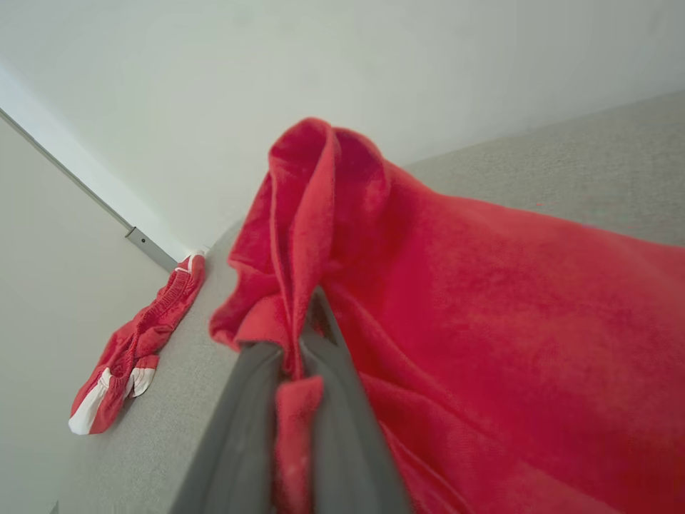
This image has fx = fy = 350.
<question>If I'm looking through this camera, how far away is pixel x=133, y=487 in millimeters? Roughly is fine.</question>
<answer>Approx. 270 mm</answer>
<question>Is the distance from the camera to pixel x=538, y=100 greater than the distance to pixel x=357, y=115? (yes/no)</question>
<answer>No</answer>
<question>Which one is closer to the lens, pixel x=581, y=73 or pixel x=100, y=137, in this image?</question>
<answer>Pixel x=581, y=73</answer>
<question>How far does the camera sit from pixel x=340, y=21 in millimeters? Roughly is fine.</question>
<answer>Approx. 475 mm</answer>
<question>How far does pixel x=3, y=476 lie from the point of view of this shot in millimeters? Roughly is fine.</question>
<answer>Approx. 668 mm</answer>
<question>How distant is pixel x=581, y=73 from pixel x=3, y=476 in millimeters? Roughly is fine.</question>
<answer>Approx. 1276 mm</answer>
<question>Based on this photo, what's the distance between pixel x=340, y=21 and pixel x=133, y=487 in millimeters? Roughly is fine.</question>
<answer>Approx. 572 mm</answer>
